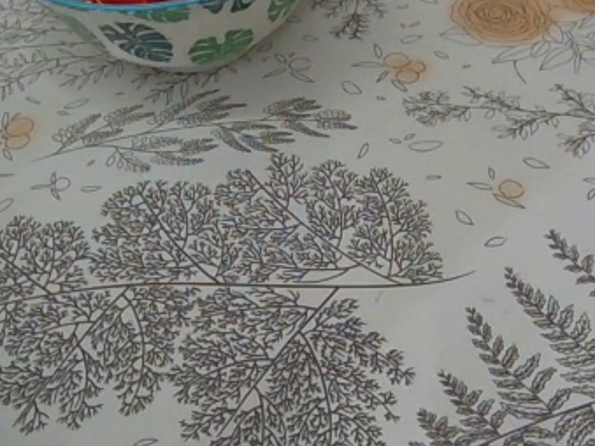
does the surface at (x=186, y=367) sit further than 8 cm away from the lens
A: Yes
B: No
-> A: Yes
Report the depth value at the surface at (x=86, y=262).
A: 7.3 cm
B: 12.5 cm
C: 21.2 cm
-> C: 21.2 cm
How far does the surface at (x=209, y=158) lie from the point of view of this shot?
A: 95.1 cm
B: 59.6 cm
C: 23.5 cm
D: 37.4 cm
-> C: 23.5 cm
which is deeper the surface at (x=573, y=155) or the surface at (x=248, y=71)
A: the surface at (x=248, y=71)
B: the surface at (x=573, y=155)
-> A: the surface at (x=248, y=71)
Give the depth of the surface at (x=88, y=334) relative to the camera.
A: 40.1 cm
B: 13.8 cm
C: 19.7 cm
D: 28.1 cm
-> C: 19.7 cm
